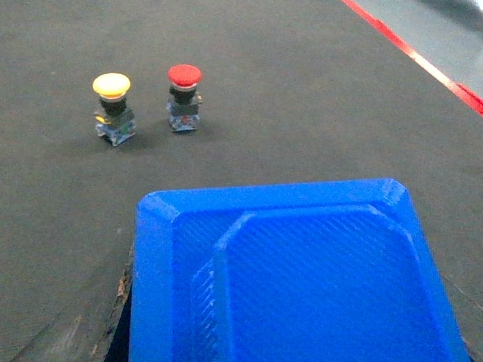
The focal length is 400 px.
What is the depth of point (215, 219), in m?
0.07
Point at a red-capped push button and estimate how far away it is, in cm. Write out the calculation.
Location: (184, 95)
Endpoints: (184, 64), (184, 132)
Apparent size = 132 − 64 = 68 px
Physical size ≈ 8.4 cm
Depth = focal length × physical size / apparent size = 400 × 8.4 / 68 = 49.4 cm
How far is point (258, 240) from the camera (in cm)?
6.3
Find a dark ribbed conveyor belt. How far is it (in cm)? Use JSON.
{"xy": [313, 62], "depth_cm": 69.5}
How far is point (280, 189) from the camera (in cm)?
7.1
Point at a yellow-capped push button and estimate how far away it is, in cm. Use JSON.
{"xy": [113, 107], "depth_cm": 44.2}
